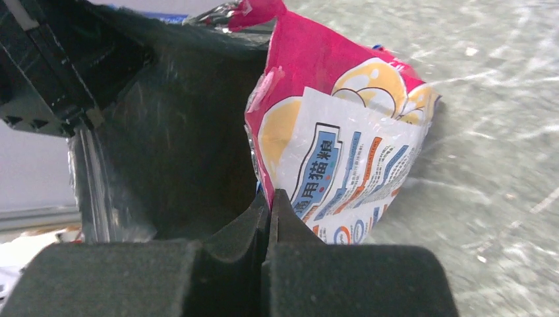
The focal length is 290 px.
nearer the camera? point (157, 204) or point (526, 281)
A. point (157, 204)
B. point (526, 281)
A. point (157, 204)
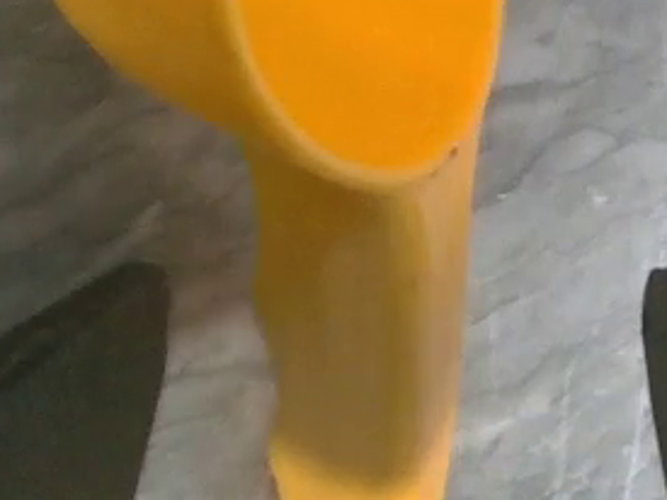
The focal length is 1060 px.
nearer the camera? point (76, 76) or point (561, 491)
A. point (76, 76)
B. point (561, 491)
A. point (76, 76)
